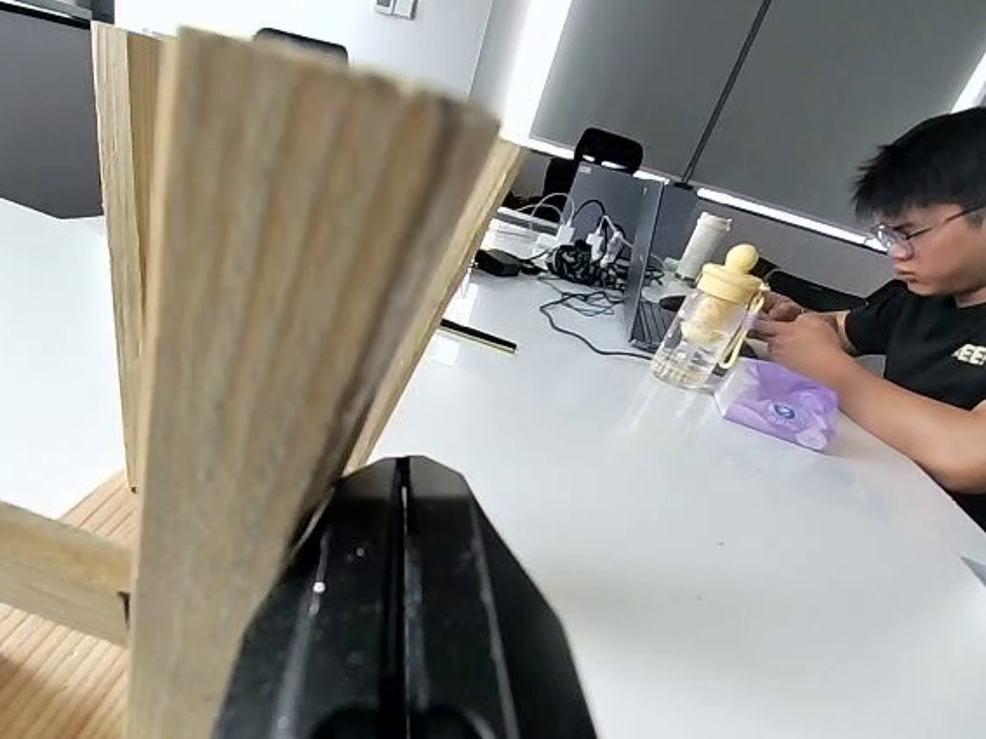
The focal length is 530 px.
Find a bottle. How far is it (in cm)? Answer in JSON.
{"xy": [703, 339], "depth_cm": 70.3}
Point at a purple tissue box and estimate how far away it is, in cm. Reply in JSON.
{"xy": [766, 397], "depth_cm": 65.7}
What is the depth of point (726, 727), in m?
0.284
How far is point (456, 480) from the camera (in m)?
0.085
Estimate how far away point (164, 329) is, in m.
0.066
